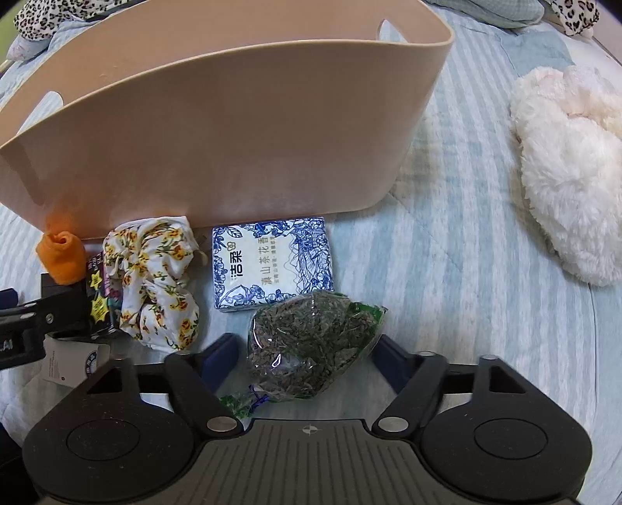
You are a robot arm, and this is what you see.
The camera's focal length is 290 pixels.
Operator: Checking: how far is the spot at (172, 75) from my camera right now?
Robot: 7 centimeters
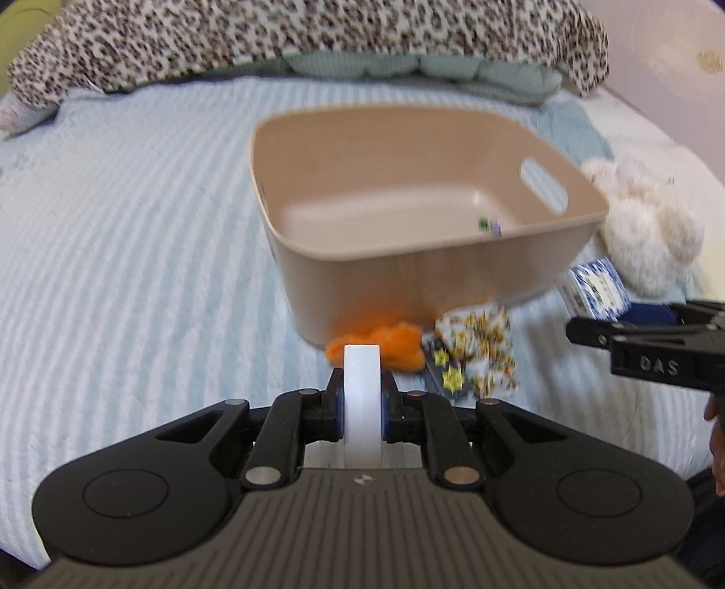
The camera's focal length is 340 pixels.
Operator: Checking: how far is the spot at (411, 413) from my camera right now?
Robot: 10 centimeters
